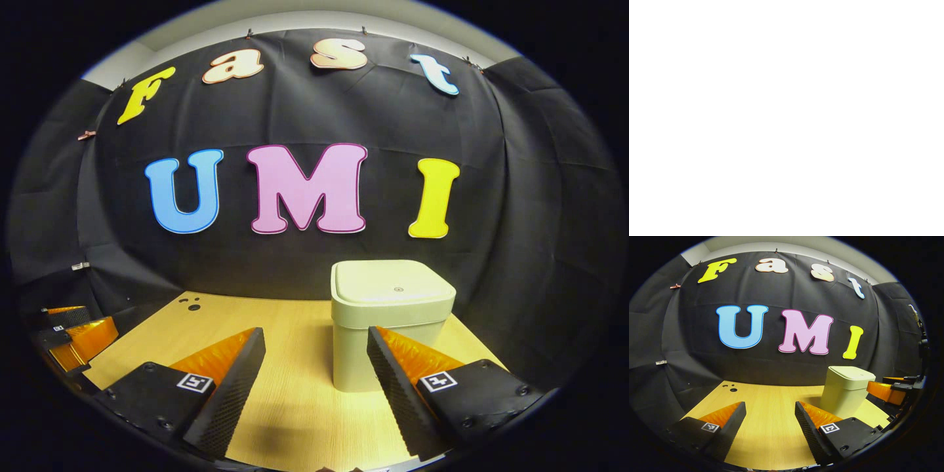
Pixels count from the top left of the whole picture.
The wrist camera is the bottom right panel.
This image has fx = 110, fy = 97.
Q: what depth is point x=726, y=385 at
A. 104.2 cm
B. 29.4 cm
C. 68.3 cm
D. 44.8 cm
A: C
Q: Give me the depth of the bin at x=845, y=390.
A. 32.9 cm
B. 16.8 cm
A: A
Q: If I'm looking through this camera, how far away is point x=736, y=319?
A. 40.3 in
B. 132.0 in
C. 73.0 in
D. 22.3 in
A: D
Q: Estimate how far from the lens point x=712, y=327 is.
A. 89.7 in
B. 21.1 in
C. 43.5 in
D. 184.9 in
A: B
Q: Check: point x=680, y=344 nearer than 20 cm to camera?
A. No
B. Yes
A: A
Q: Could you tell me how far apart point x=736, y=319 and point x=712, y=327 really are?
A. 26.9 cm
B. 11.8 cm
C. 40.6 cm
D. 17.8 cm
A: D
